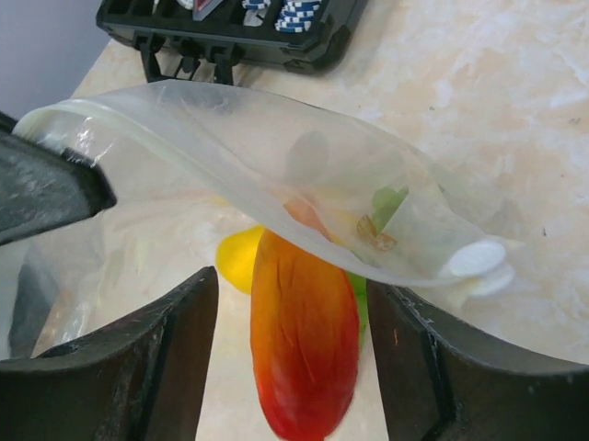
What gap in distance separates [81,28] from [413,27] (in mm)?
465

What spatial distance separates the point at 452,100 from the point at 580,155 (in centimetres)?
10.1

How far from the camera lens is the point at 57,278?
0.477 meters

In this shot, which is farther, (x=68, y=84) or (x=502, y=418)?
(x=68, y=84)

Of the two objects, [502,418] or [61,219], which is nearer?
[502,418]

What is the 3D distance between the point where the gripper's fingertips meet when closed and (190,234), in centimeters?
28.1

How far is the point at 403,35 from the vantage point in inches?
13.95

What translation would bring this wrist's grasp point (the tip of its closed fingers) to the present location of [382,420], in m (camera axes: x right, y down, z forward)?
(0.064, 0.123, 0.134)

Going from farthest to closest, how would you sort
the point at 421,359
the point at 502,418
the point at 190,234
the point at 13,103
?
the point at 13,103 → the point at 190,234 → the point at 421,359 → the point at 502,418

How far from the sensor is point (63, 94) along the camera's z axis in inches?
23.04

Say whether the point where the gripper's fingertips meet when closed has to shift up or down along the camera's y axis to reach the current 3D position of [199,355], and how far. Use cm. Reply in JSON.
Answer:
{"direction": "down", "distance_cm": 1.9}

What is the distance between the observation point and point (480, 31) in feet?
1.058

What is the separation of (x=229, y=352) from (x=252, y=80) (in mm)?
274

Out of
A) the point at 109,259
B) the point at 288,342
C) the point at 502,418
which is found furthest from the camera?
the point at 109,259

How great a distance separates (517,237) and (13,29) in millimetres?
625

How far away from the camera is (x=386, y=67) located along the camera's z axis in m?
0.354

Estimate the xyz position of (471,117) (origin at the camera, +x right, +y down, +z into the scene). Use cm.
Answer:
(13.9, -8.1, 30.8)

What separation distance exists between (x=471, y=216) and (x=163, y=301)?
0.815 feet

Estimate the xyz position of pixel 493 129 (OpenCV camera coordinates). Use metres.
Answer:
(0.152, -0.070, 0.299)

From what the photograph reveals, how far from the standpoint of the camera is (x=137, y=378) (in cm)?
7.3

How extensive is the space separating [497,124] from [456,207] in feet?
0.233

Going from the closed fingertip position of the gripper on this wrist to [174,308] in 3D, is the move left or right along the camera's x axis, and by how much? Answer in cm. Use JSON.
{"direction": "left", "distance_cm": 2.9}

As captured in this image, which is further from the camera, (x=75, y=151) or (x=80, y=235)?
(x=80, y=235)

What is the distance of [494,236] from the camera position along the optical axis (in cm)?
28.0

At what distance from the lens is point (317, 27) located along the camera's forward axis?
33.6cm

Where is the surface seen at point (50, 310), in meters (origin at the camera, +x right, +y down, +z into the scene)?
(-0.283, 0.105, 0.463)

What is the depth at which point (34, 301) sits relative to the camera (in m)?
0.467
